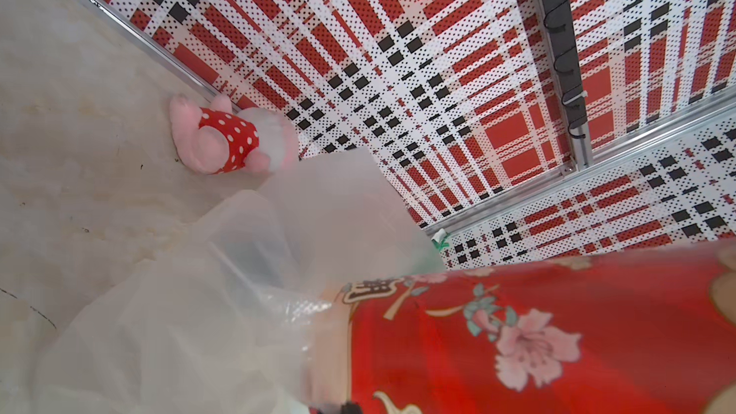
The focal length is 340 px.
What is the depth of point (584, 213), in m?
0.733
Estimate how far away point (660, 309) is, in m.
0.088
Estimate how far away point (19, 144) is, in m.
0.280
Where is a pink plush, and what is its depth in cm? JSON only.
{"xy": [224, 143], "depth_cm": 37.7}
